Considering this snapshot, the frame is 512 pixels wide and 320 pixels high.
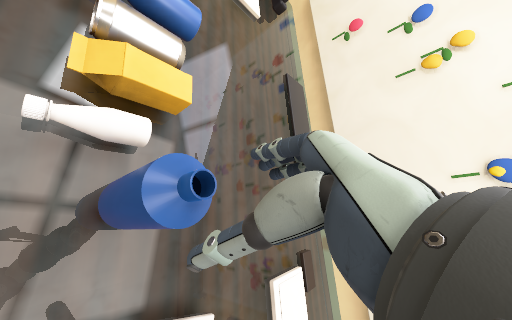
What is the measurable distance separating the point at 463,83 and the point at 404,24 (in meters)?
0.576

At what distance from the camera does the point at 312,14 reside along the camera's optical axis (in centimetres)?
189.4

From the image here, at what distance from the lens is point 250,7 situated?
0.648 metres

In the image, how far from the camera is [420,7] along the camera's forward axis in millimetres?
1307

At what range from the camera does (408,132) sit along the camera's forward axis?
4.158 feet

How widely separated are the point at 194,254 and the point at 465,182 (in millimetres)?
1514

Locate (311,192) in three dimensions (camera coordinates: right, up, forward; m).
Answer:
(0.022, -0.013, 0.077)

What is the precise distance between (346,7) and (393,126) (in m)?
1.134

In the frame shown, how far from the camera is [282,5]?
2.609 feet

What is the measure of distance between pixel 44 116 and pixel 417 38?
1862mm

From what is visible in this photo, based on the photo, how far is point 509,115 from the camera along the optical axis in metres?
1.004

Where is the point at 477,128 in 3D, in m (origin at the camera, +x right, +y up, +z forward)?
(1.201, 0.171, 1.070)

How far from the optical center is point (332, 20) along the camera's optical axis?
174.3cm

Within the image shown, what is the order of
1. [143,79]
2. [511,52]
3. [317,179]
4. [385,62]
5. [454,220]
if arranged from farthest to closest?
1. [385,62]
2. [511,52]
3. [143,79]
4. [317,179]
5. [454,220]

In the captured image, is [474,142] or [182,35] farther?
[474,142]

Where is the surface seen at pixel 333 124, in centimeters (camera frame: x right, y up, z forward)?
(62.8, 28.8, 160.0)

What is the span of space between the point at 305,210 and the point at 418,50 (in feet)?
5.804

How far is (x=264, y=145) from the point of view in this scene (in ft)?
0.549

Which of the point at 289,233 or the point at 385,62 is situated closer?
the point at 289,233

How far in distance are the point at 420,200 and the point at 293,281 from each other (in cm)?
52.1

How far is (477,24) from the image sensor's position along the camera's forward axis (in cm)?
113.0

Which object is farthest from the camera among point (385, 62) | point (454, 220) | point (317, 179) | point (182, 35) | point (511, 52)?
point (385, 62)

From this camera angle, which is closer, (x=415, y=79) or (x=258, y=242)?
(x=258, y=242)
